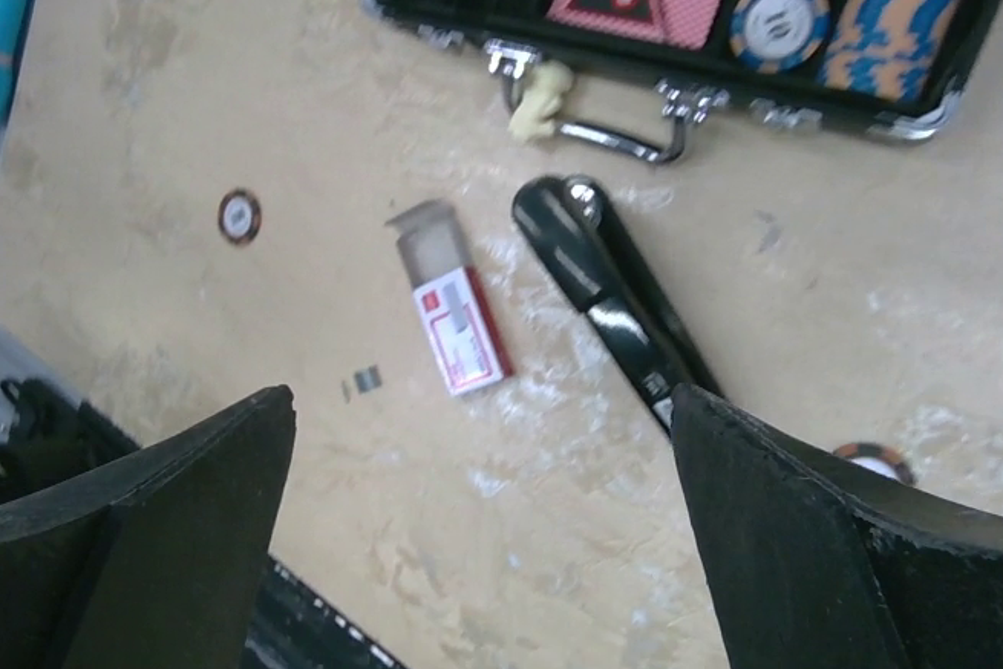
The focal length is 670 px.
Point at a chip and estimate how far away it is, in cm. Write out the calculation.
Location: (780, 14)
Edge pixels: (732, 23), (830, 23)
Size in the image = 830 - 732 = 98 px
Actual size: about 4.0 cm
Depth = focal length * actual size / size in the image = 670 * 4.0 / 98 = 27.3 cm
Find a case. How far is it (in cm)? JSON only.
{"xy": [487, 6], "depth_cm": 34.9}
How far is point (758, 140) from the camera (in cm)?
32.0
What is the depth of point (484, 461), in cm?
39.4
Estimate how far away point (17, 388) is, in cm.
57.5
